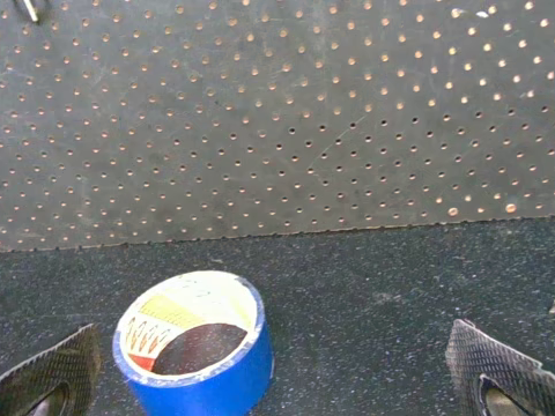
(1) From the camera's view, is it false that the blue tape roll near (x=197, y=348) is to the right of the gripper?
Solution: yes
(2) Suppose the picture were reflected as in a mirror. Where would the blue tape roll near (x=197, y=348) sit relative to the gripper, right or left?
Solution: right
